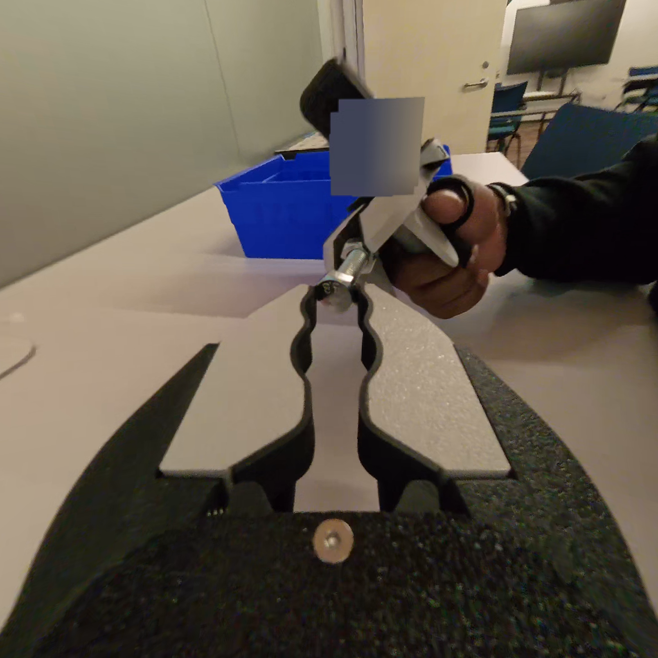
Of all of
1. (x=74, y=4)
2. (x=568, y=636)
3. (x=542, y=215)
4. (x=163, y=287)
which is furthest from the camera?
(x=74, y=4)

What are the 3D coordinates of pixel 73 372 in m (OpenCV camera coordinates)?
(-0.220, 0.036, 0.291)

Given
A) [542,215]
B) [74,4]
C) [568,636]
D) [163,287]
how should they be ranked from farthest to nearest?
[74,4] → [163,287] → [542,215] → [568,636]

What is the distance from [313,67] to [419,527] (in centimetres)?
198.0

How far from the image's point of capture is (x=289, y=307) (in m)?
0.114

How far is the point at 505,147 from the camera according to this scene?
3297 millimetres

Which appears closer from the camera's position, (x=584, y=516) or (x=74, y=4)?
(x=584, y=516)

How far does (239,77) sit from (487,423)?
3.998 feet

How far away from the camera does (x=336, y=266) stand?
15.9cm

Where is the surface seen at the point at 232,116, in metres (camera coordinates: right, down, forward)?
(-0.279, -0.624, 0.944)

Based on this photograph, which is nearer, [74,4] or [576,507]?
[576,507]

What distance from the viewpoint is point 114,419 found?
0.241 meters

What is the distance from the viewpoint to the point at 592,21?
4227mm

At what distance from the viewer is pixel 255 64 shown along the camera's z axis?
104.8 centimetres

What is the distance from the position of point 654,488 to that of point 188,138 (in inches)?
37.58

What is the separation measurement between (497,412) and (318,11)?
85.37 inches

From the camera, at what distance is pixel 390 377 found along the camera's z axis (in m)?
0.086

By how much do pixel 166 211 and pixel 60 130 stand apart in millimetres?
218

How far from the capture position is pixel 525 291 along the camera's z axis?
0.319m

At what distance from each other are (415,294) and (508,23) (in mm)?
6755

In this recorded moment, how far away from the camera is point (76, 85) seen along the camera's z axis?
528 millimetres

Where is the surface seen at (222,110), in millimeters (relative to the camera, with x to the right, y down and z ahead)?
(-293, -611, 898)

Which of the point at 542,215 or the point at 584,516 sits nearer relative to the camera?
the point at 584,516
